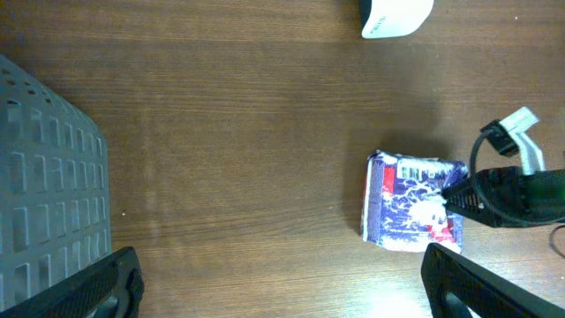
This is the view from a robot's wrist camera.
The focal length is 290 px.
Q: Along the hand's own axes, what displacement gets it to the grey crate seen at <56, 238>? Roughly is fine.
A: 0.18 metres to the left, 0.09 metres down, 0.11 metres forward
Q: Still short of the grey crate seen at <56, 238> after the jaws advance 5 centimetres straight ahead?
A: yep
